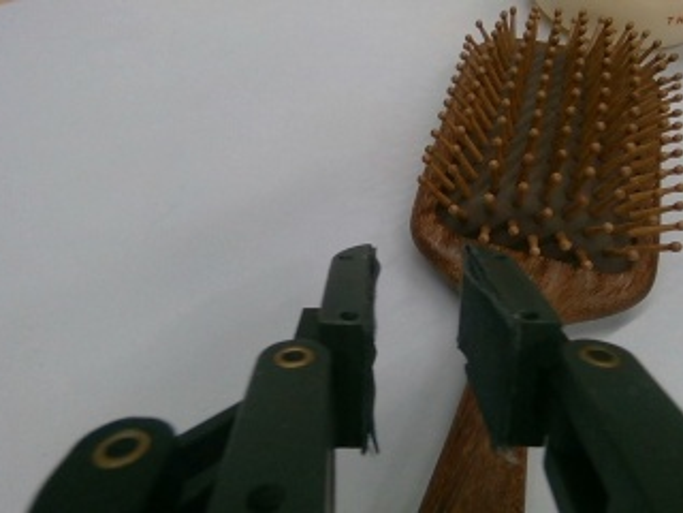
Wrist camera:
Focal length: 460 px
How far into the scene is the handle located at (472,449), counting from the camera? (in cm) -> 10cm
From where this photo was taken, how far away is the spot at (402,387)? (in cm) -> 14cm
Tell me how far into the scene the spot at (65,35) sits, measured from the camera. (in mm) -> 259mm
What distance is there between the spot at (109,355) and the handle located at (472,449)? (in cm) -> 12cm
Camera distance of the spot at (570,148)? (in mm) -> 156mm
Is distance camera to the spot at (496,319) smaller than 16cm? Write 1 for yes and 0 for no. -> 1
